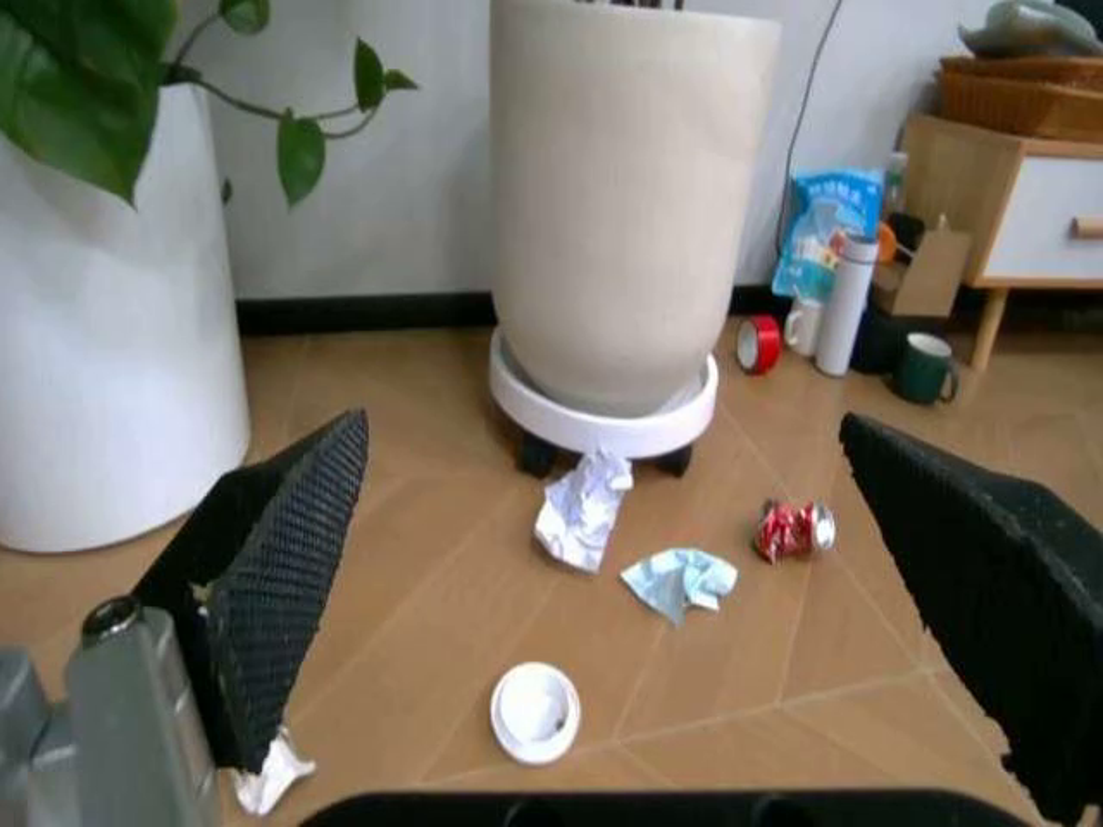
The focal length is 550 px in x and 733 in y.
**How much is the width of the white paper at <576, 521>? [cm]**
10.2

